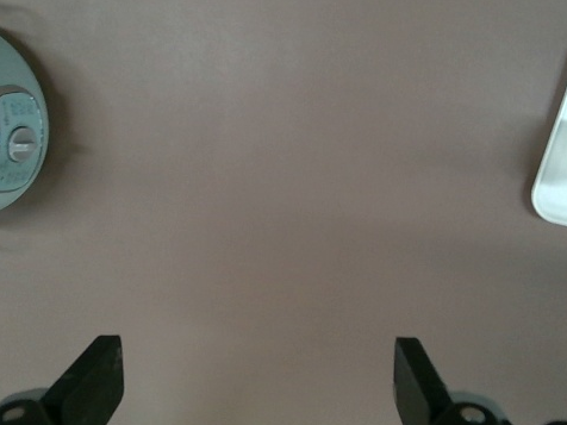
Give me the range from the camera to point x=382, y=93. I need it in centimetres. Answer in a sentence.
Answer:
The z-distance from the camera to point x=382, y=93 is 53.7 cm.
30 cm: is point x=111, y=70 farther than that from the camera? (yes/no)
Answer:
yes
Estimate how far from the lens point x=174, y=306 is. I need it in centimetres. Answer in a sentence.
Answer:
Measured from the camera, point x=174, y=306 is 63.5 cm away.
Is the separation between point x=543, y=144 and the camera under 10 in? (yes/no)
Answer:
no
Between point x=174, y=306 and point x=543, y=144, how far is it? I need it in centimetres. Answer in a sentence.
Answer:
As the crow flies, point x=543, y=144 to point x=174, y=306 is 50.8 cm.
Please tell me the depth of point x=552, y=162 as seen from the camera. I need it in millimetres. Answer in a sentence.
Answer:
The depth of point x=552, y=162 is 530 mm.
